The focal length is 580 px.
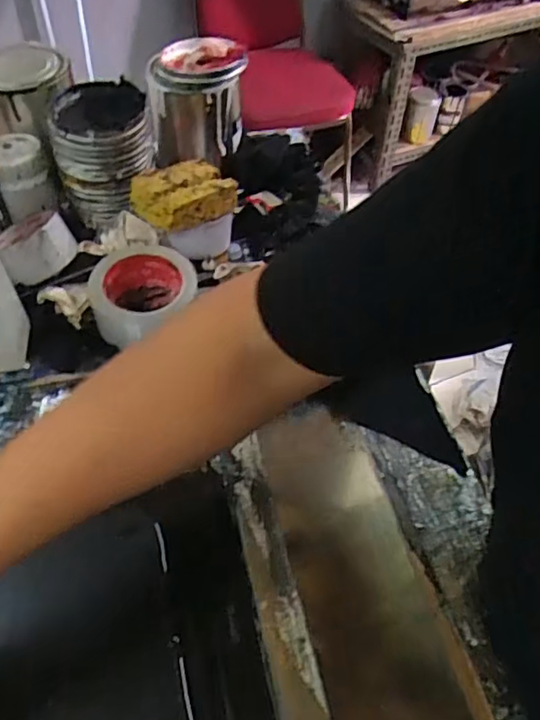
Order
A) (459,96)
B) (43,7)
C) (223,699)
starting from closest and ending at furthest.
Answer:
(223,699)
(43,7)
(459,96)

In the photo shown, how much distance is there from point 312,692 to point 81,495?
182 mm

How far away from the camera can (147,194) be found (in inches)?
23.35

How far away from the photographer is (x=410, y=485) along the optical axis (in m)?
0.503

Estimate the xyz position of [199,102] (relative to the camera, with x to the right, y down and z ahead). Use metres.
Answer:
(-0.082, -0.296, 0.670)

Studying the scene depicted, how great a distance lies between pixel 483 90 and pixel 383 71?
512mm

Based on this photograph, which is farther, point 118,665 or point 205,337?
point 118,665

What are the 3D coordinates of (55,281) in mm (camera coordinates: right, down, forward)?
(-217, -80, 586)

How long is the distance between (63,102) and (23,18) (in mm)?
1486

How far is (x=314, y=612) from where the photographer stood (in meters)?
0.537

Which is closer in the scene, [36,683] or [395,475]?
[36,683]

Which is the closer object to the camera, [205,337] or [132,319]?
[205,337]

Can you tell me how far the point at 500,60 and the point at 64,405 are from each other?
2.579 metres

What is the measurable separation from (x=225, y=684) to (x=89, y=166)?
502 mm

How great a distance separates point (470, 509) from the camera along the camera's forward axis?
1.604ft

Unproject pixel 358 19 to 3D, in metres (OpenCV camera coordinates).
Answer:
(0.278, -1.076, 1.847)

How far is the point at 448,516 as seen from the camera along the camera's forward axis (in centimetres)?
48.4

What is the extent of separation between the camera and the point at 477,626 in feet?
1.420

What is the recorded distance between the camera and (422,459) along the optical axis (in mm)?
515

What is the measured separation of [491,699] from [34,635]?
1.073 feet

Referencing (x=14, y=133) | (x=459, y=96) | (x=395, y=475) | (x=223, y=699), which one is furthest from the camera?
(x=459, y=96)

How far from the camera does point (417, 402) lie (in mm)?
537

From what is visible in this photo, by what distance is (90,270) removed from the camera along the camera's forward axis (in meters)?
0.588
